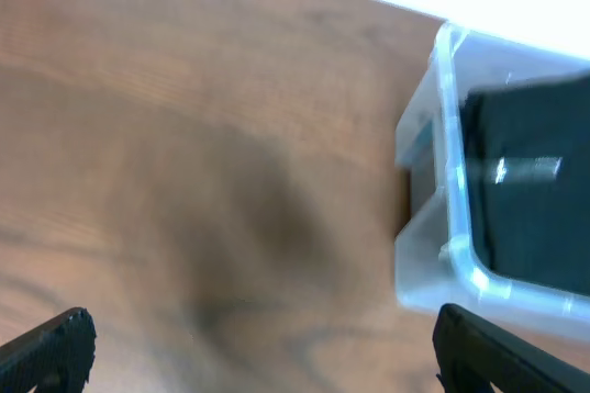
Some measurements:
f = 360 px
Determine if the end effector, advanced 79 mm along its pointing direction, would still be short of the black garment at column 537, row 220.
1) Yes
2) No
1) Yes

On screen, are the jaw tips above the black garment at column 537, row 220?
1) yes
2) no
2) no

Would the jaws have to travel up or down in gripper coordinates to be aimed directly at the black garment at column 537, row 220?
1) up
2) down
2) down

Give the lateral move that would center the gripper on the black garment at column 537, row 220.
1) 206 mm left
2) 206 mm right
2) 206 mm right

